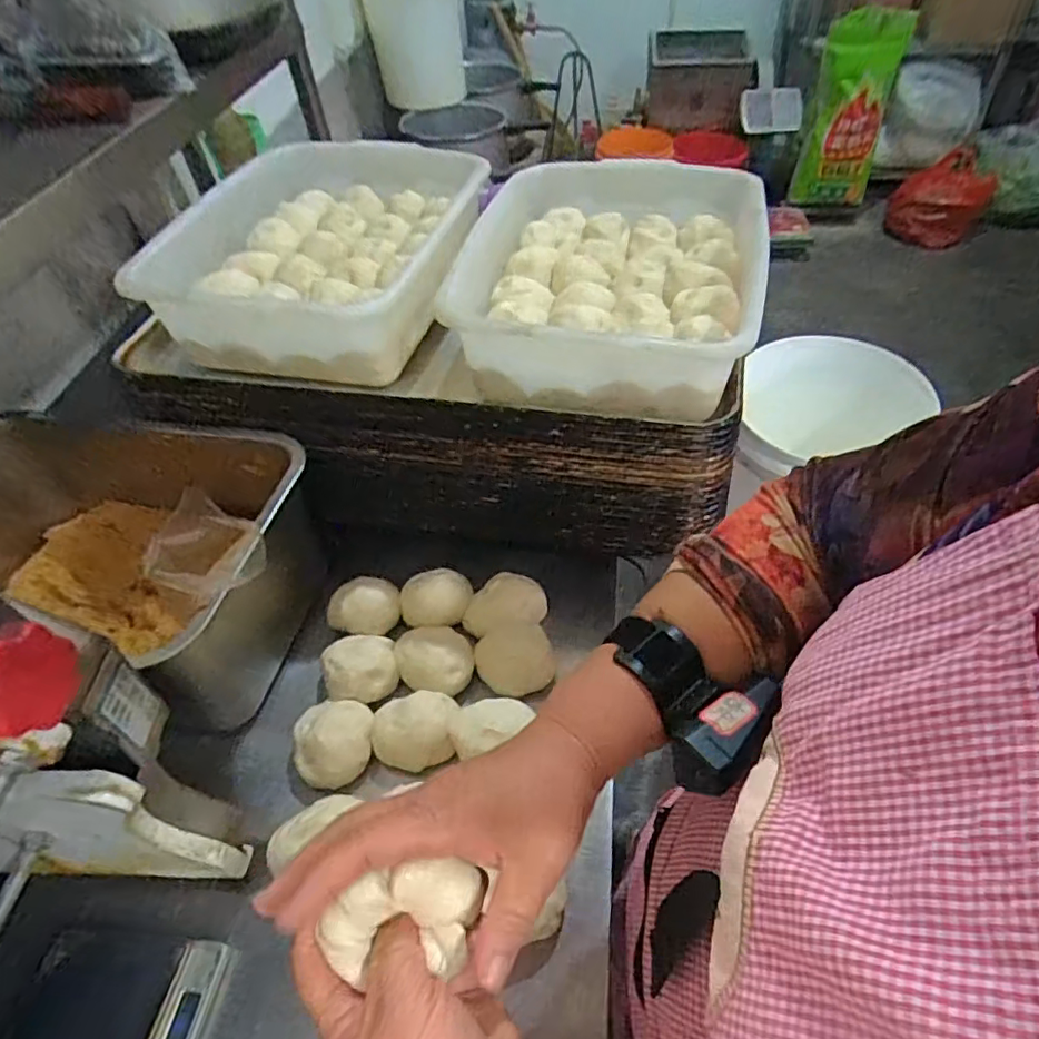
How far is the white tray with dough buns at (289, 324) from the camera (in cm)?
68.4
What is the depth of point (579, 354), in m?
0.58
